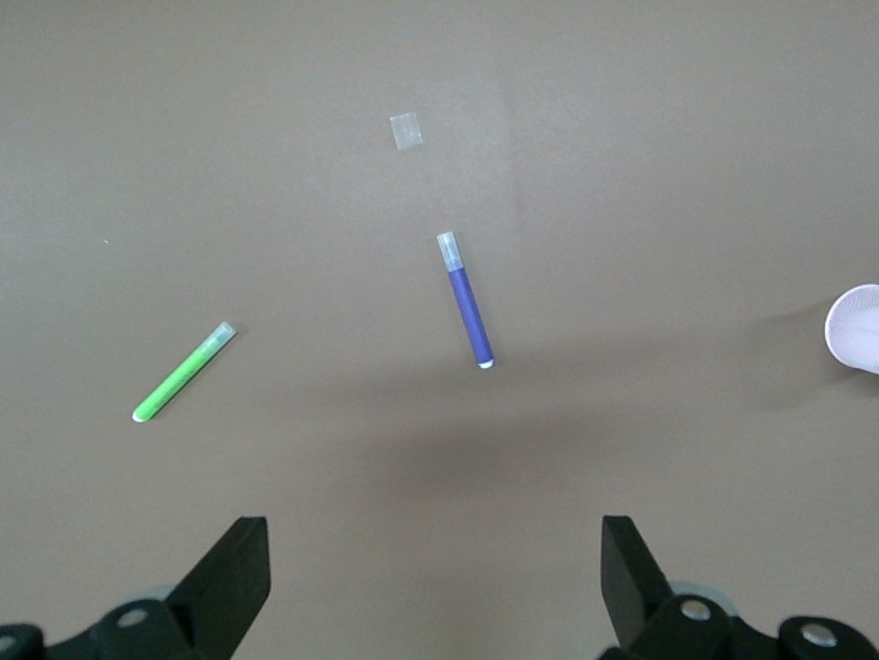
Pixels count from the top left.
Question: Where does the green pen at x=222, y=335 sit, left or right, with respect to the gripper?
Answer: left

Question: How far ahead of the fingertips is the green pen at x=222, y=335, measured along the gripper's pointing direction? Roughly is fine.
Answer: 15in

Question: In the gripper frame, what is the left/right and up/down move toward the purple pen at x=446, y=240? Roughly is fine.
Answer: 1in left; 4in up

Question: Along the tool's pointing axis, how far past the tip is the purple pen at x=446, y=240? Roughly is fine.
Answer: 15in

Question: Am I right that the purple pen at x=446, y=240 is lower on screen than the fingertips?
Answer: no

